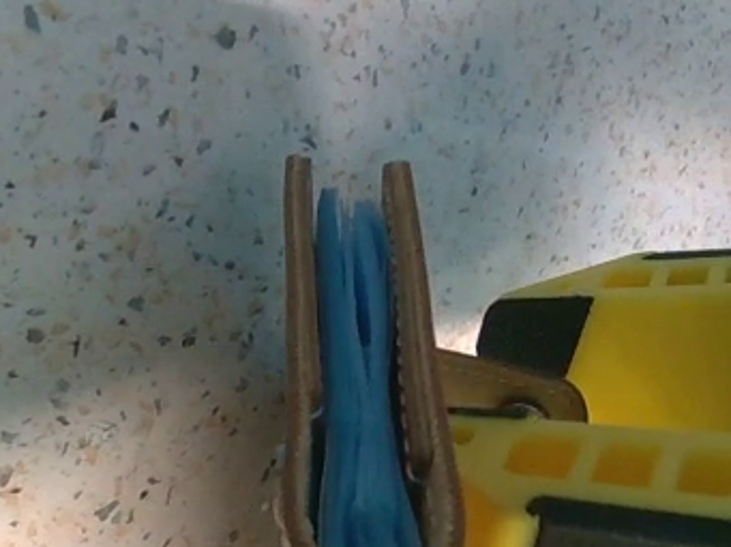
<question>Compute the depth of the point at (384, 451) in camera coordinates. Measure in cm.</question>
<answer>7.7</answer>
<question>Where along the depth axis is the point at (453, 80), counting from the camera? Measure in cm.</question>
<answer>17.3</answer>
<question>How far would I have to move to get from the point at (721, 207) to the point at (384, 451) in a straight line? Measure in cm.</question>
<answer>28.0</answer>
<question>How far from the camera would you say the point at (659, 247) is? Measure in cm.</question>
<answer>28.1</answer>
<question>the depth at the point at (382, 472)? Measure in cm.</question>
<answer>7.4</answer>
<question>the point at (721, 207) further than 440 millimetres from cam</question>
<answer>No</answer>
